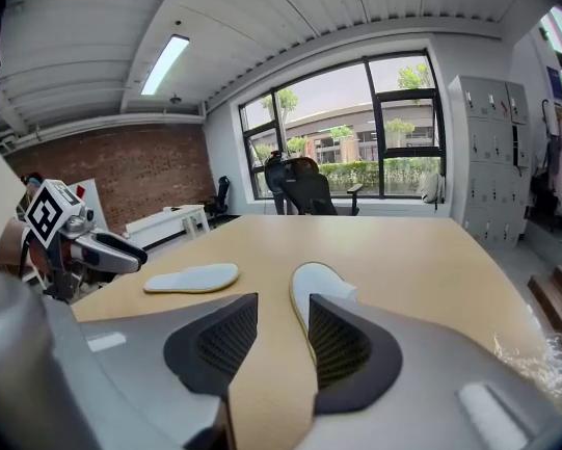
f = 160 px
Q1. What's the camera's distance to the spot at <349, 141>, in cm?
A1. The camera is 211.7 centimetres from the spot at <349, 141>.

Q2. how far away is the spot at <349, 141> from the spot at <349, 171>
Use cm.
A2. Around 47.9 centimetres.

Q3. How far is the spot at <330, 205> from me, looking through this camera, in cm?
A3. 119.1 centimetres.

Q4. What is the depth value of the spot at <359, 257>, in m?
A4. I'd estimate 0.345 metres.

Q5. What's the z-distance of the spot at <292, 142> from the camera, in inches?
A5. I'd say 102.3 inches.

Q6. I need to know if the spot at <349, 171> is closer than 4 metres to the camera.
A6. yes

